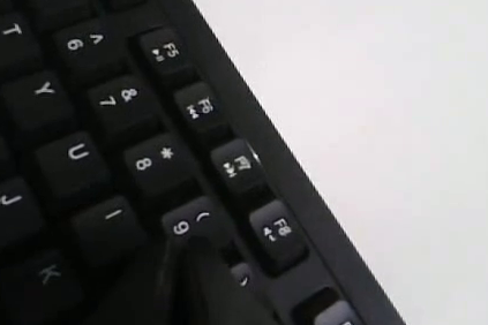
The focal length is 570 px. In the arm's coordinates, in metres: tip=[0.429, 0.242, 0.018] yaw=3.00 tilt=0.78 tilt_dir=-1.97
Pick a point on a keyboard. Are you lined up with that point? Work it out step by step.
Keyboard: at (29, 111)
Going straight down, the gripper lands at: (163, 314)
Gap right in the image ≈ -0.035 m
Gap up in the image ≈ 0.048 m
Image right, in the arm's axes = (cos(yaw), sin(yaw)) = (cos(3.00), sin(3.00)) = (-0.990, 0.141)
Image up, in the arm's axes = (-sin(yaw), cos(yaw)) = (-0.141, -0.990)
Move = gap right × image right + gap up × image up = -0.035 × (-0.990, 0.141) + 0.048 × (-0.141, -0.990) = (0.028, -0.052) m
Goal = tip + move = (0.429, 0.242) + (0.028, -0.052) = (0.457, 0.190) m
Distance to move = √(0.028² + (-0.052)²) = 0.059 m
Lined up (within 0.02 m)? 0.059 ≥ 0.02, so no
